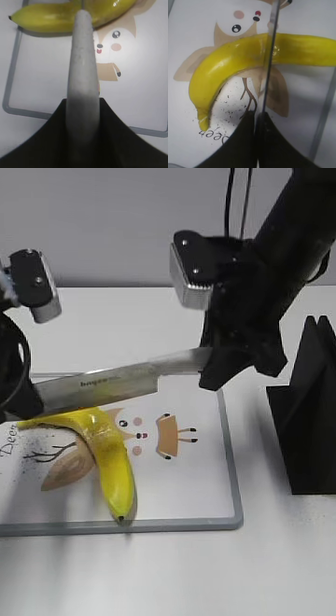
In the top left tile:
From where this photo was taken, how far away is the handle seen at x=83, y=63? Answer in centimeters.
Approximately 9.8 centimeters.
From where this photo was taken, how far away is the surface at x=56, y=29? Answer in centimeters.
Approximately 21.2 centimeters.
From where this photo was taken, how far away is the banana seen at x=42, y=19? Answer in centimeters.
Approximately 20.1 centimeters.
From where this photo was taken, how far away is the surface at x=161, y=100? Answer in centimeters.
Approximately 22.1 centimeters.
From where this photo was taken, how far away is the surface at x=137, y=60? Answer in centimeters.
Approximately 22.4 centimeters.
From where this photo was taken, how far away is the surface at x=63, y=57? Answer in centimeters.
Approximately 22.9 centimeters.
